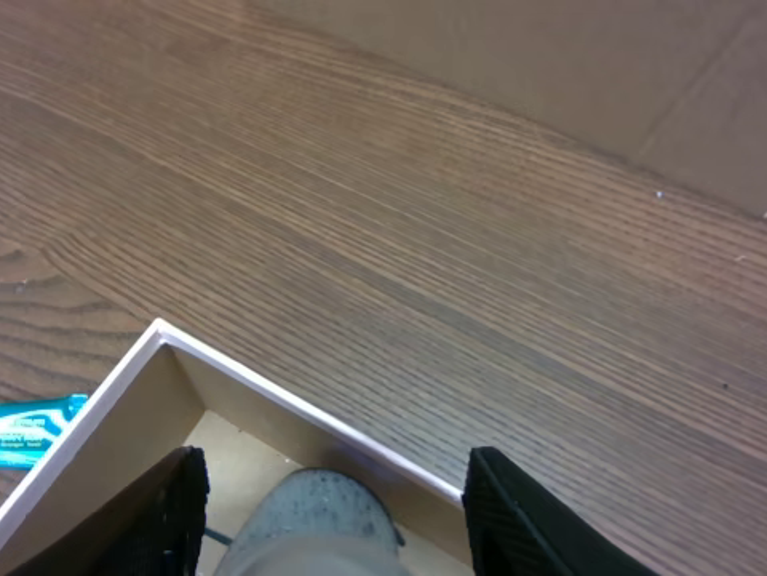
1. Determine whether the gripper is lined up with the box at 181,397 to a tolerance of 2 in.
no
2. Compute the depth of the box at 181,397 in camera coordinates. Answer in a sentence.
It's about 8.2 in away.
